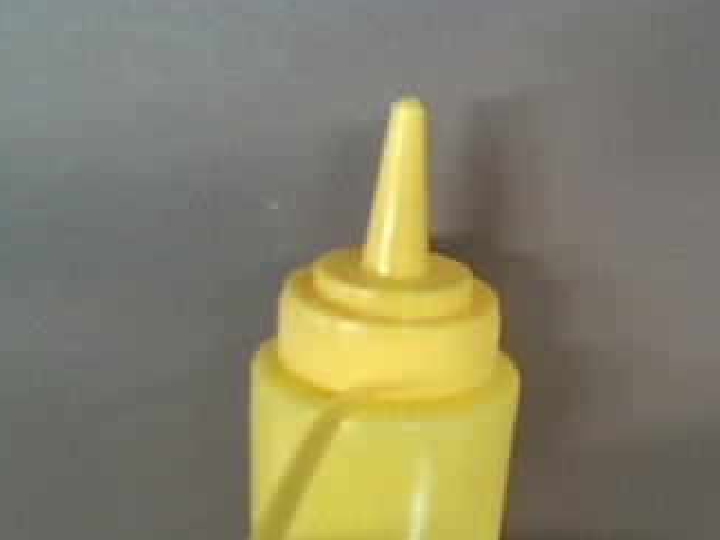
Could you estimate how much farther the point at (5, 390) is from the camera than the point at (678, 514), in centimetres? Tell me briefly. -> The point at (5, 390) is 3.2 cm farther back.
What's the range from the camera to the point at (196, 167), in centimetres? Tell me briefly. -> The camera is 18.0 cm from the point at (196, 167).
i need the depth for the point at (70, 403)
Answer in centimetres. Tell me briefly. -> Roughly 20.3 cm from the viewpoint.
What depth would a depth sensor at the camera report for the point at (152, 305), in centimetres? Tell me briefly. -> Roughly 19.1 cm.
depth from camera for the point at (170, 298)
Answer in centimetres. Tell me briefly. -> It's about 19.0 cm away.
Compute the depth of the point at (276, 272) in camera coordinates. Answer in centimetres. Tell me briefly. -> That's 18.2 cm.
